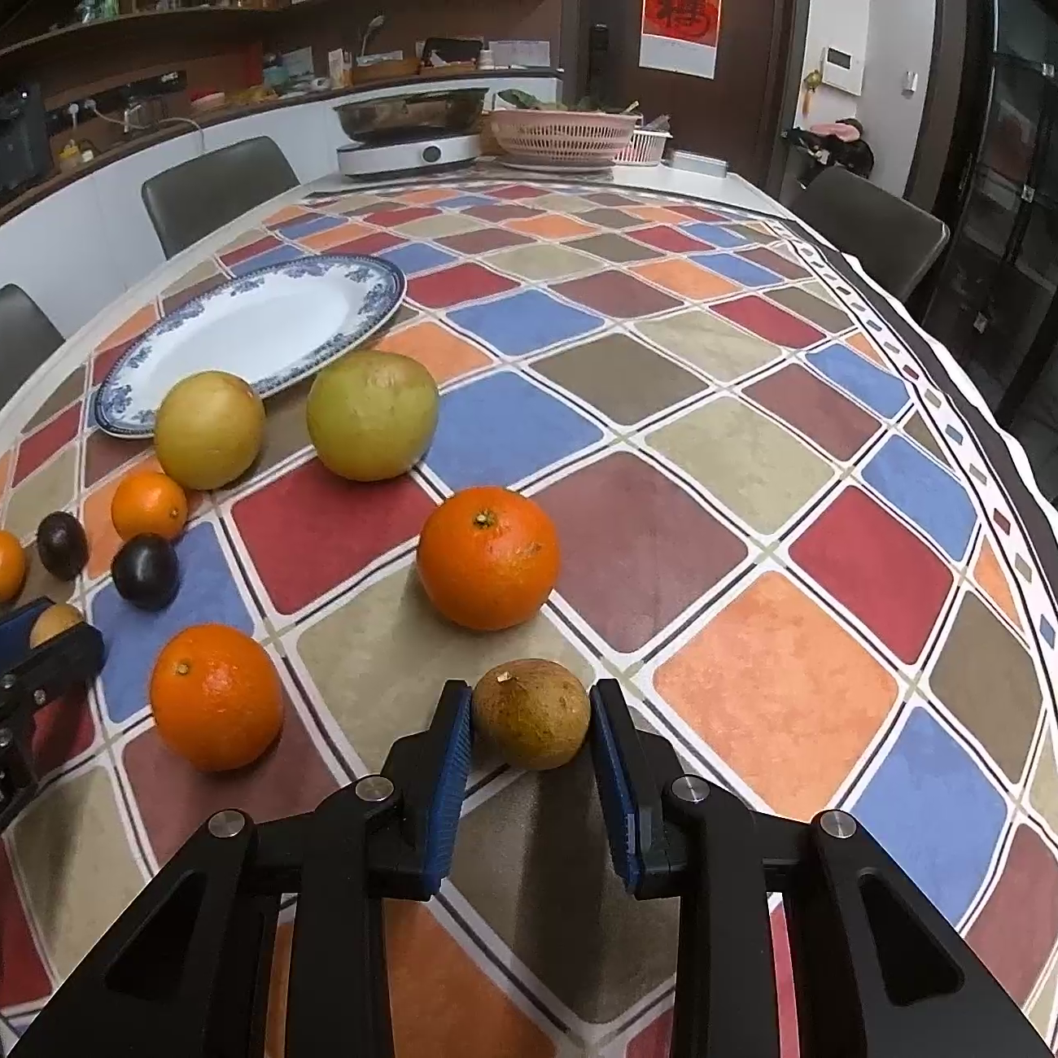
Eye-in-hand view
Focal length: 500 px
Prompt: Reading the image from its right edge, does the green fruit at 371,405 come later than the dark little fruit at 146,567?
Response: no

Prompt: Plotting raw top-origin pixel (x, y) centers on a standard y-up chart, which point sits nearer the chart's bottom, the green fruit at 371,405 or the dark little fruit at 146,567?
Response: the green fruit

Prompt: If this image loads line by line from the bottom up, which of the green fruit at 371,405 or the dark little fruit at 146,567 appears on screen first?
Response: the dark little fruit

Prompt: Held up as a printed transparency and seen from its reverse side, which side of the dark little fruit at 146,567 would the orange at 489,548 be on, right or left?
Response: left

